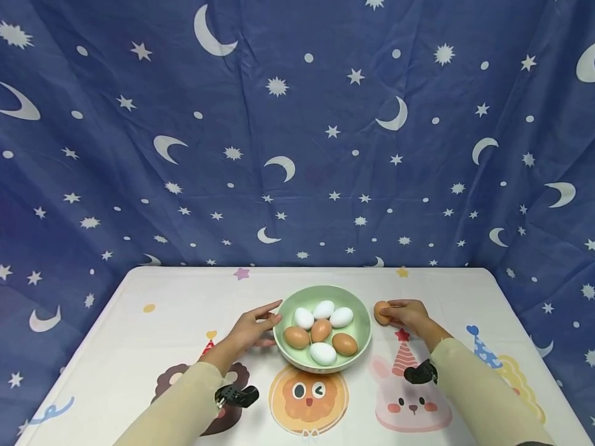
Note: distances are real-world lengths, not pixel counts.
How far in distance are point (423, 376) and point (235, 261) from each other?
0.56 meters

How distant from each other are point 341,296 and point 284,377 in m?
0.22

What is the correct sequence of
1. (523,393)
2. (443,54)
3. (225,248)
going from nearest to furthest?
1. (443,54)
2. (523,393)
3. (225,248)

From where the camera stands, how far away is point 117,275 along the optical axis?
0.82 metres

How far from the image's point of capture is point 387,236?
760 mm

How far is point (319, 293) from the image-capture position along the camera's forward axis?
2.312ft

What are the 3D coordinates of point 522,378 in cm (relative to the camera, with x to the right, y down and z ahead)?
(47.6, 36.8, 57.3)

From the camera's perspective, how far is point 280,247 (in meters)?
0.80

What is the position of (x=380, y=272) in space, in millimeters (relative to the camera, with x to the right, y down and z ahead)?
(239, 160, 835)

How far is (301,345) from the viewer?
63.1cm

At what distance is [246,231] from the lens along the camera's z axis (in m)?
0.77

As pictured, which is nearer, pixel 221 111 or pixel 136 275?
pixel 221 111

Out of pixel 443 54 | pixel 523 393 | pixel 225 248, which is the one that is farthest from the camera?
pixel 225 248

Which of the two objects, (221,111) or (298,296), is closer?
(221,111)

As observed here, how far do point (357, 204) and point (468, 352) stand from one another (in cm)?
39.2

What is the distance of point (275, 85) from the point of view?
491mm

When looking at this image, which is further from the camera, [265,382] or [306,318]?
[306,318]

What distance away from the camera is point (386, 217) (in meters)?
0.71

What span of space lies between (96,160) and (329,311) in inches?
22.97

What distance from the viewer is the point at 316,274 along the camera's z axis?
2.685 feet

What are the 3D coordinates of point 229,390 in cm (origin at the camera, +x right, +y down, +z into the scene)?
(-10.3, 28.8, 47.5)

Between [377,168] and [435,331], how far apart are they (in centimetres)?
37.0

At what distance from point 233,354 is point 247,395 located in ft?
0.24
